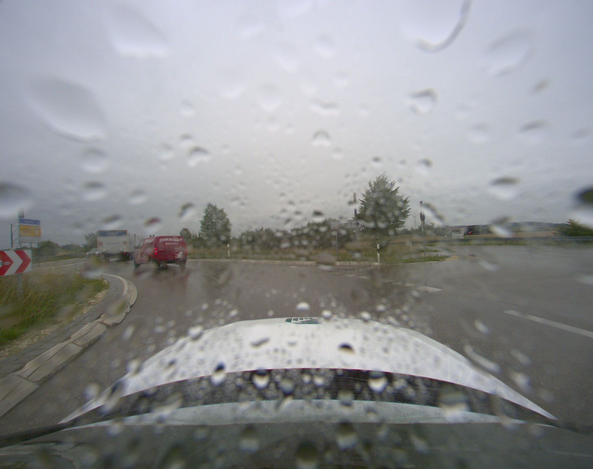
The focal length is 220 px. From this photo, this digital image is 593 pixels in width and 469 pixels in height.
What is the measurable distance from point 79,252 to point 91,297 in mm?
55037

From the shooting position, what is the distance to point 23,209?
19518 millimetres

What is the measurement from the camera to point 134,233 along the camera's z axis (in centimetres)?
3254

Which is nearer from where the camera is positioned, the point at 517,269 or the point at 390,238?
the point at 517,269

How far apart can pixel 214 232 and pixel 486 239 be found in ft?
102

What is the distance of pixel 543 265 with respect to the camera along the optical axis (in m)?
9.35

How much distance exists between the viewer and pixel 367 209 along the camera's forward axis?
18917mm

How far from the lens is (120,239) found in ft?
80.3

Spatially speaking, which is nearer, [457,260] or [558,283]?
[558,283]

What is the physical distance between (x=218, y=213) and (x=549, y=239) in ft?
111

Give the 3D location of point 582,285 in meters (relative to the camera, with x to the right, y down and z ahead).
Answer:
(7.12, 1.31, 5.60)

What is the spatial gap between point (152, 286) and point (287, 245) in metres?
17.7

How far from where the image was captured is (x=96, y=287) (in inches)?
257

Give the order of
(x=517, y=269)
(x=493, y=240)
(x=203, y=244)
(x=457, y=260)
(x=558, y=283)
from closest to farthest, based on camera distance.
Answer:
(x=558, y=283) → (x=517, y=269) → (x=457, y=260) → (x=493, y=240) → (x=203, y=244)

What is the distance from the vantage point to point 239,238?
31.8 m

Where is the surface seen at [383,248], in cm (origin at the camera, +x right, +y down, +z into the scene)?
(675, 125, 1810)

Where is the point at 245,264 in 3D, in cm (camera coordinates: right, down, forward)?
(-324, 184, 1311)

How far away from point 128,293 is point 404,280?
311 inches

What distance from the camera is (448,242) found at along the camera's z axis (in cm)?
2821

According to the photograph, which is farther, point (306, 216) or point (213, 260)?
point (213, 260)

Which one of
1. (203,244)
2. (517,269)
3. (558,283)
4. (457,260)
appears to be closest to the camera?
(558,283)

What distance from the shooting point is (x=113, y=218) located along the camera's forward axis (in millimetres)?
24177

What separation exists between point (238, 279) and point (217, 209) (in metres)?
22.4
